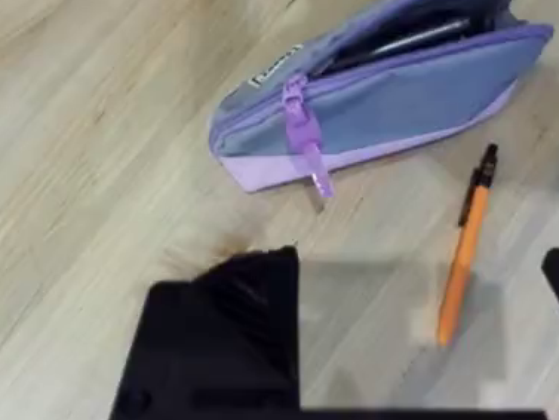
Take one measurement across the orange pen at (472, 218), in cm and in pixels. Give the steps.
Physical span ~ 14.8 cm
Endpoints: (440, 345), (491, 144)
Span in pixels = sqrt((491 - 440)**2 + (345 - 144)**2) = 207 px
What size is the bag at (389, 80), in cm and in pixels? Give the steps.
Physical span ~ 21.9 cm
Endpoints: (223, 164), (514, 18)
Span in pixels = sqrt((514 - 223)**2 + (164 - 18)**2) = 326 px
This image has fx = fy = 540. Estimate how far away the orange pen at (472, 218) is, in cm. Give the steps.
Distance = focal length * physical span / span in pixels = 540 * 14.8 / 207 = 38.6 cm
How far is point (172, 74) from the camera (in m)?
0.404
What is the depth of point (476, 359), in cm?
37.1
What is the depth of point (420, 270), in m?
0.380
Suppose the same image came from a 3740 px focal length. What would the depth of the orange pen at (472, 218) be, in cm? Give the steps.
Distance = focal length * physical span / span in pixels = 3740 * 14.8 / 207 = 267.4 cm
